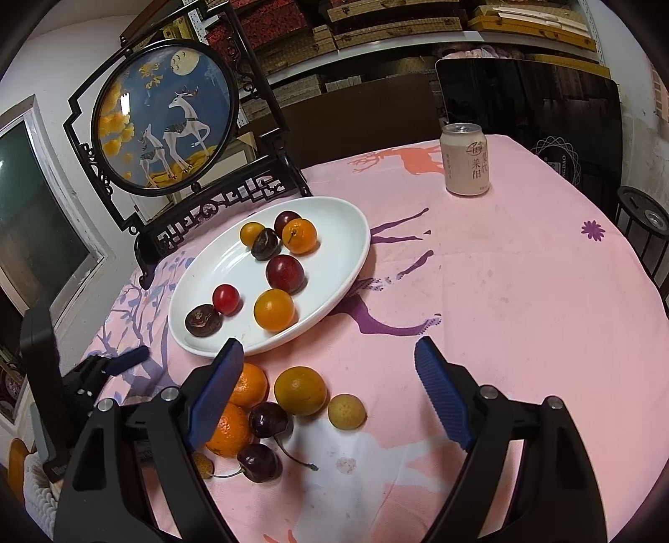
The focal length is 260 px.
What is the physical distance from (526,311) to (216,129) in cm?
50.7

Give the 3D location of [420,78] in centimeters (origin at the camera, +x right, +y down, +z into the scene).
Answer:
(35.2, -76.7, 75.2)

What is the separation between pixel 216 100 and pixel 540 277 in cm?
52.2

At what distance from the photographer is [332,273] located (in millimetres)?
264

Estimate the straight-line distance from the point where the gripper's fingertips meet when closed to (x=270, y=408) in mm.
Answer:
78

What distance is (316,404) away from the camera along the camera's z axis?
0.16 metres

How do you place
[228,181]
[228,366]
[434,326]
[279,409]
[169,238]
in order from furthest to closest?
[169,238], [228,181], [434,326], [279,409], [228,366]

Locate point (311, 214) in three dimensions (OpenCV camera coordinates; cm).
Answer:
(-2.6, -8.0, 34.7)

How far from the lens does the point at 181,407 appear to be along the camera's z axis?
65 millimetres

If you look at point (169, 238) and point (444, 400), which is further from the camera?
point (169, 238)

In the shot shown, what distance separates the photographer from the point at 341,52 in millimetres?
752

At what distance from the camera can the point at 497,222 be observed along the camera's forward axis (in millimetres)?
242

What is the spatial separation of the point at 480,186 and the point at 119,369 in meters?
0.47

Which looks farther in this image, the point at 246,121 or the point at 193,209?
the point at 246,121

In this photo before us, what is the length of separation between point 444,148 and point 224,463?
0.41 m

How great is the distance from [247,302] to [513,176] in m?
0.41

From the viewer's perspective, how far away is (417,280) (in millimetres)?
226

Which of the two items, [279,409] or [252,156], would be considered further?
[252,156]

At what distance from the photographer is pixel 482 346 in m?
0.16

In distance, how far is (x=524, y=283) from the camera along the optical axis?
0.580 ft

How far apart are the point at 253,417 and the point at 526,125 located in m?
2.41

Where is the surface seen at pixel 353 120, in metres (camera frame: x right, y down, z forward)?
(0.095, -0.639, 0.944)

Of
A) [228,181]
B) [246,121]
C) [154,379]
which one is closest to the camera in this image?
[154,379]

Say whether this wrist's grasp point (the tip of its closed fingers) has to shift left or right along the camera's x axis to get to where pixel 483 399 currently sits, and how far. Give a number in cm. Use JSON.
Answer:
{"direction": "right", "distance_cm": 4.6}

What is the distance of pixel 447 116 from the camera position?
80.2cm

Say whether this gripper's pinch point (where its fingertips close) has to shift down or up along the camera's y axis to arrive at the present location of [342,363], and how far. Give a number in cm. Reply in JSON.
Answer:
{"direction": "down", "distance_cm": 3.5}

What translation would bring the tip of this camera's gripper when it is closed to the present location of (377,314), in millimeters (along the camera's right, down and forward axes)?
(39, -1, 87)
